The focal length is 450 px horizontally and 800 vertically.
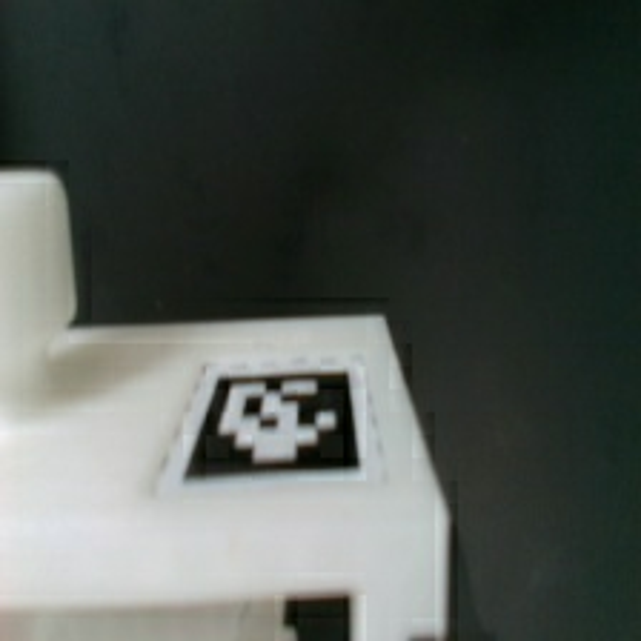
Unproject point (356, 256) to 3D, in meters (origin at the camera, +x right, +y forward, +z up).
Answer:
(0.009, 0.130, 0.010)

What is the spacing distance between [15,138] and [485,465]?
14.6 centimetres

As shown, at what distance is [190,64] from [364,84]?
4.7cm

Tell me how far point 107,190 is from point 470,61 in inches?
4.02

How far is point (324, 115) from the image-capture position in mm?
124

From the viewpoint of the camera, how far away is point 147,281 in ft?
0.43

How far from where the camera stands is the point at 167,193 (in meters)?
0.13

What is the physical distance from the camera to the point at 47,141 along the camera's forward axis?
0.412 ft

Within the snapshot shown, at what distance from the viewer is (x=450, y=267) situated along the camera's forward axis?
130 mm

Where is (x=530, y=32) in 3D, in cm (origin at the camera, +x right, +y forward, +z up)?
(5.4, 12.0, 4.2)

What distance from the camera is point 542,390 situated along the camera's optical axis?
13.6 cm

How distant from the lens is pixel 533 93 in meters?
0.12

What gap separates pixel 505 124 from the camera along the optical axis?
0.406ft

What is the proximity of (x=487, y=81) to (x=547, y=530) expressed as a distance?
0.266ft

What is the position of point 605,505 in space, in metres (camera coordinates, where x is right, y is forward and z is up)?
(0.087, 0.142, -0.033)

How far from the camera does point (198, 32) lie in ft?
0.40

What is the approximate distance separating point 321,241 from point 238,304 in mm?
27
